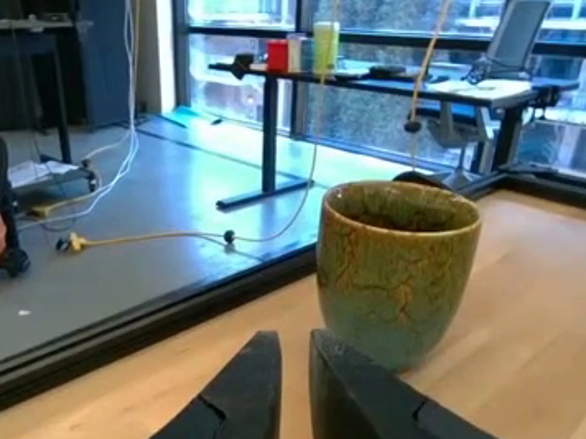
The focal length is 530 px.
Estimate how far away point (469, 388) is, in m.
0.357
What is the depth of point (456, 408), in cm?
33.8
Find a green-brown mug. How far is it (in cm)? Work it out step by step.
Pixel: (369, 306)
Edges: (318, 262), (465, 287)
Size in the image = √((465 - 318)² + (287 - 262)²) = 149 px
True size ≈ 9.3 cm
Distance from the camera = focal length · true size / size in the image = 530 · 9.3 / 149 = 33.1 cm
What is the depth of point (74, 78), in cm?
457.2
